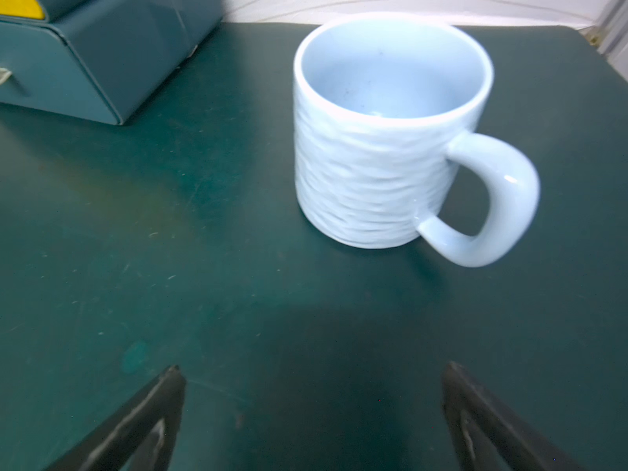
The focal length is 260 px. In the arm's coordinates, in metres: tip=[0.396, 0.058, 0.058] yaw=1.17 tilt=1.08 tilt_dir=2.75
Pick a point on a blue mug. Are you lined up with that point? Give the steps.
Blue mug: pixel (380, 163)
Spot straight below the gripper: (309, 397)
Error right in the picture ≈ 0.034 m
Error up in the picture ≈ 0.079 m
Picture right, in the arm's axes = (cos(yaw), sin(yaw)) = (cos(1.17), sin(1.17)) = (0.390, 0.921)
Picture up, in the arm's axes = (-sin(yaw), cos(yaw)) = (-0.921, 0.390)
Move = error right × picture right + error up × picture up = 0.034 × (0.390, 0.921) + 0.079 × (-0.921, 0.390) = (-0.059, 0.062) m
Target = tip + move = (0.396, 0.058) + (-0.059, 0.062) = (0.337, 0.120) m
Distance to move = √((-0.059)² + 0.062²) = 0.086 m
Lined up (within 0.02 m)? 0.086 ≥ 0.02, so no
